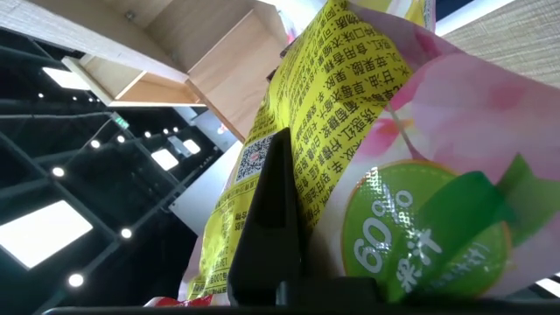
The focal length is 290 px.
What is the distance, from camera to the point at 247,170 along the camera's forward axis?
0.122 m

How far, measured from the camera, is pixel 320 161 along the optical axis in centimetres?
8.3

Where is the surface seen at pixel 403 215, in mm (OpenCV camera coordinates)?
(27, 13, 60)

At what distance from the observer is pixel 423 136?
0.061m

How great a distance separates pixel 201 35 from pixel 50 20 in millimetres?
489

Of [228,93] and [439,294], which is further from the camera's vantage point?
[228,93]

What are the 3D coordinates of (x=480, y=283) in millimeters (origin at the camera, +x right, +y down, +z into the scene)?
(38, 24, 53)

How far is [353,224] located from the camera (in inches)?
2.74

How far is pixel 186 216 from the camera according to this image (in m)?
4.720

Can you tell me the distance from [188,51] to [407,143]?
28.77 inches

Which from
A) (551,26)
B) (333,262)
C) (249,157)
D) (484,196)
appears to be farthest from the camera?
(551,26)

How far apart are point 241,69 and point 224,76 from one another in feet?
0.161

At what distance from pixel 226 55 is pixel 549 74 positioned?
2.130ft

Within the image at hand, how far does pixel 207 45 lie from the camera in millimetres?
702

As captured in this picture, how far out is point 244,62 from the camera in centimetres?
73.5

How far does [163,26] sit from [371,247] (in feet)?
2.487

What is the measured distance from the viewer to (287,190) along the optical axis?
0.090m

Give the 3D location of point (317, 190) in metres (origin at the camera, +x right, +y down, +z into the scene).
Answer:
(0.011, 0.010, 0.082)

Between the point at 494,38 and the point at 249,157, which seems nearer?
the point at 249,157

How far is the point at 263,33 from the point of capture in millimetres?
722

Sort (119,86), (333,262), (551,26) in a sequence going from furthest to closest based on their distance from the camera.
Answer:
1. (119,86)
2. (551,26)
3. (333,262)

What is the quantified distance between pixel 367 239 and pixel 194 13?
746 millimetres

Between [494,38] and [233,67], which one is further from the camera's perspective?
[233,67]
